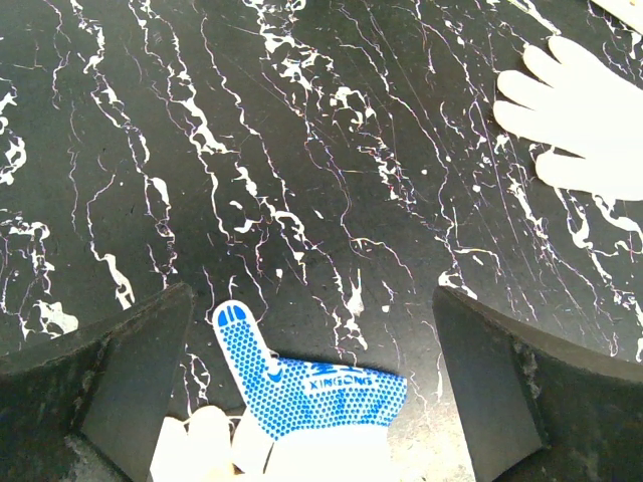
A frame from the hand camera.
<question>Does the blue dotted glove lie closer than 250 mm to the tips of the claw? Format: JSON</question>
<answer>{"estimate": true}</answer>
